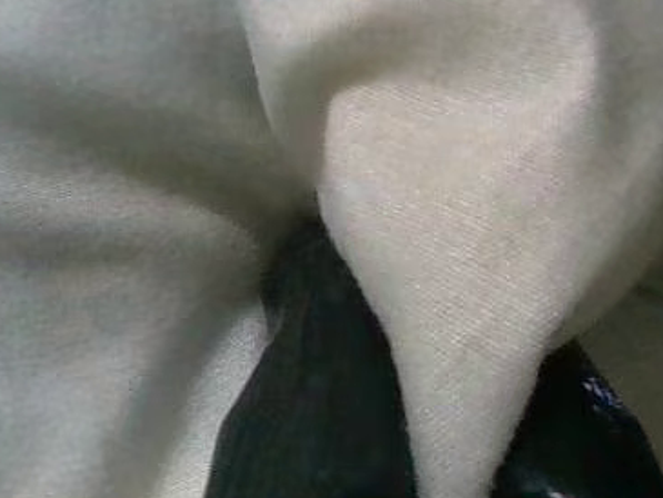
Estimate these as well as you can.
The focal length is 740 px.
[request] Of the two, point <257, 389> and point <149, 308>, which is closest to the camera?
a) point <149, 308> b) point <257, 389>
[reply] b)
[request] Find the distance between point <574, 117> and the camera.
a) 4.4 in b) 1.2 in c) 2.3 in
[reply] c)
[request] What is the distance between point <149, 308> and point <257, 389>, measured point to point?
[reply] 1.1 in.
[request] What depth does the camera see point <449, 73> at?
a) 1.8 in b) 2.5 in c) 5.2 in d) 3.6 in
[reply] b)
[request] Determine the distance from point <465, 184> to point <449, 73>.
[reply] 0.4 in.
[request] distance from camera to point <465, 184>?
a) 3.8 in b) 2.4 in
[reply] b)
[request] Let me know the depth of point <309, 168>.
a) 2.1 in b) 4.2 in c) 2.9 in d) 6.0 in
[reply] c)
